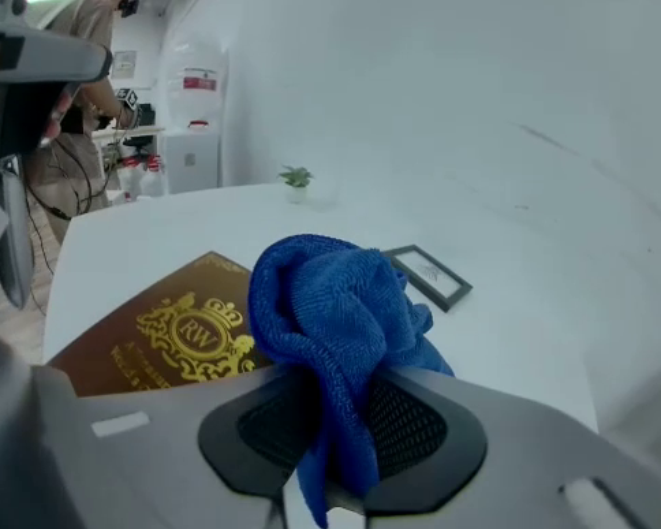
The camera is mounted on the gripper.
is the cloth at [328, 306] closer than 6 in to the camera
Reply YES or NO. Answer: YES
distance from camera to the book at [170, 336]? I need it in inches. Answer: 5.0 in
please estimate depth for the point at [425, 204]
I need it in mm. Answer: 406 mm
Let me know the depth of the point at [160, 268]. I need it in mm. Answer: 232 mm
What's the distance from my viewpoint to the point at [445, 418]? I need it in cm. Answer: 4.9 cm
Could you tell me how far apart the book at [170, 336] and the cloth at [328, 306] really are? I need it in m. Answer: 0.127 m
